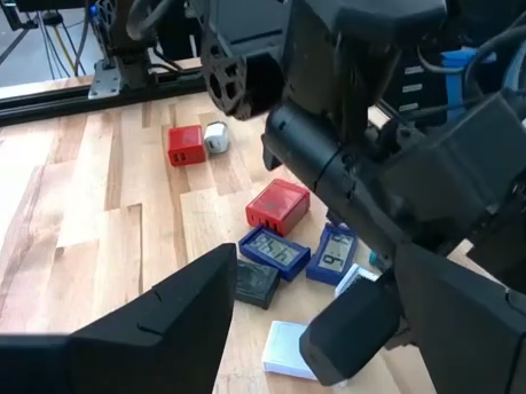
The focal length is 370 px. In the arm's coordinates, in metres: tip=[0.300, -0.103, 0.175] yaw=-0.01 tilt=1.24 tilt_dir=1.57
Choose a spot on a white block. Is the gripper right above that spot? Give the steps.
White block: pixel (216, 132)
Spot straight below the gripper: (319, 364)
Gap right in the image ≈ -0.112 m
Gap up in the image ≈ 0.362 m
Image right, in the arm's axes = (cos(yaw), sin(yaw)) = (cos(-0.01), sin(-0.01)) = (1.000, -0.010)
Image up, in the arm's axes = (-sin(yaw), cos(yaw)) = (0.010, 1.000)
Move = gap right × image right + gap up × image up = -0.112 × (1.000, -0.010) + 0.362 × (0.010, 1.000) = (-0.108, 0.363) m
Target = tip + move = (0.300, -0.103) + (-0.108, 0.363) = (0.192, 0.260) m
Distance to move = √((-0.108)² + 0.363²) = 0.379 m
Lined up (within 0.02 m)? 0.379 ≥ 0.02, so no
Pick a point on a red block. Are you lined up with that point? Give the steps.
Red block: pixel (185, 136)
Spot straight below the gripper: (319, 364)
Gap right in the image ≈ -0.153 m
Gap up in the image ≈ 0.357 m
Image right, in the arm's axes = (cos(yaw), sin(yaw)) = (cos(-0.01), sin(-0.01)) = (1.000, -0.010)
Image up, in the arm's axes = (-sin(yaw), cos(yaw)) = (0.010, 1.000)
Move = gap right × image right + gap up × image up = -0.153 × (1.000, -0.010) + 0.357 × (0.010, 1.000) = (-0.149, 0.359) m
Target = tip + move = (0.300, -0.103) + (-0.149, 0.359) = (0.151, 0.256) m
Distance to move = √((-0.149)² + 0.359²) = 0.389 m
Lined up (within 0.02 m)? 0.389 ≥ 0.02, so no
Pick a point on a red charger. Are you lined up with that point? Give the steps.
Red charger: pixel (276, 210)
Spot straight below the gripper: (319, 364)
Gap right in the image ≈ -0.028 m
Gap up in the image ≈ 0.206 m
Image right, in the arm's axes = (cos(yaw), sin(yaw)) = (cos(-0.01), sin(-0.01)) = (1.000, -0.010)
Image up, in the arm's axes = (-sin(yaw), cos(yaw)) = (0.010, 1.000)
Move = gap right × image right + gap up × image up = -0.028 × (1.000, -0.010) + 0.206 × (0.010, 1.000) = (-0.026, 0.206) m
Target = tip + move = (0.300, -0.103) + (-0.026, 0.206) = (0.274, 0.103) m
Distance to move = √((-0.026)² + 0.206²) = 0.208 m
Lined up (within 0.02 m)? 0.208 ≥ 0.02, so no
